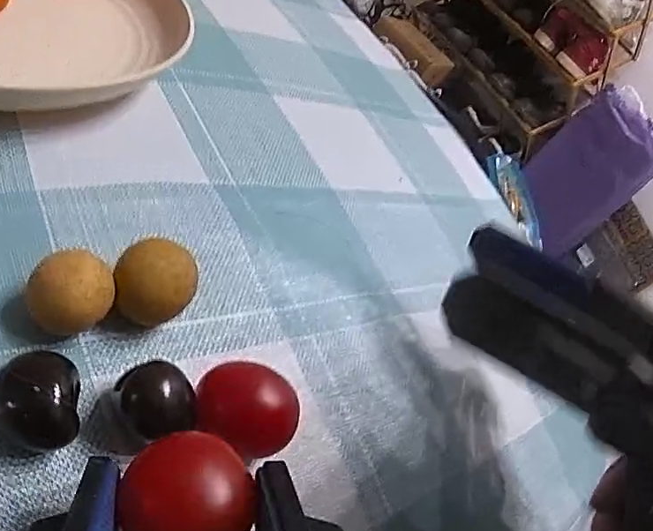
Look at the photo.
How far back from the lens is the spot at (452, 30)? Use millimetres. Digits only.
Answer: 1694
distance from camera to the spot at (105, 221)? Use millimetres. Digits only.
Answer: 185
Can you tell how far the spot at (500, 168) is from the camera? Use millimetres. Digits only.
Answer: 1022
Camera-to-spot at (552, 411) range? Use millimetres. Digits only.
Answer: 297
